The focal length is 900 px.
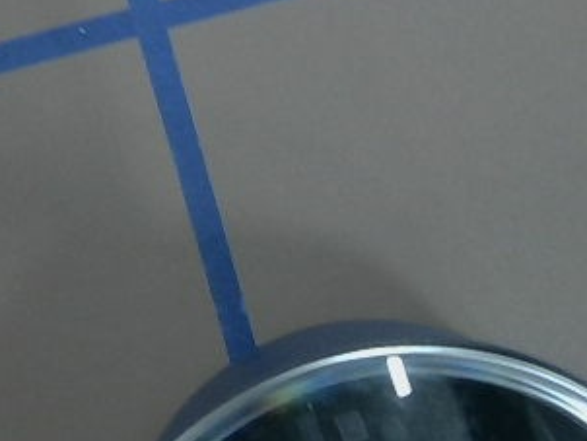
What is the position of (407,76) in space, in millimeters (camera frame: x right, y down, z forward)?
(39, -50, 311)

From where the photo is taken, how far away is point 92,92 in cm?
30.2

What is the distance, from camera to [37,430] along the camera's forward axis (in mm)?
303

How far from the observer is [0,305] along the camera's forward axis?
11.86 inches

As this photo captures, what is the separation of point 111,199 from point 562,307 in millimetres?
161

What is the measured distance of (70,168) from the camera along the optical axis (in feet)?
0.991

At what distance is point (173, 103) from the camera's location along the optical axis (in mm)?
304

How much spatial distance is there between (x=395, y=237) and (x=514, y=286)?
0.046 metres

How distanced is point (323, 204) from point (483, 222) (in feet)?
0.185

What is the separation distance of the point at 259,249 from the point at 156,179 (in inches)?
1.66

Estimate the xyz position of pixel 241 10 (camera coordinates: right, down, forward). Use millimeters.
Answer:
(-17, -71, 305)

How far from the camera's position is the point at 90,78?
30.2 centimetres

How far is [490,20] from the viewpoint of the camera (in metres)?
0.312

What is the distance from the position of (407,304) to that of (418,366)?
74 mm

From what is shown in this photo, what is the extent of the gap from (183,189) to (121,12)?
0.206 ft

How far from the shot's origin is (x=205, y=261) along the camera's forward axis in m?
0.306

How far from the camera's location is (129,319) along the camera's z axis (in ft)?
1.000

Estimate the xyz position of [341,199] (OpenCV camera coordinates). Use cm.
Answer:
(1.6, -0.7, 31.0)
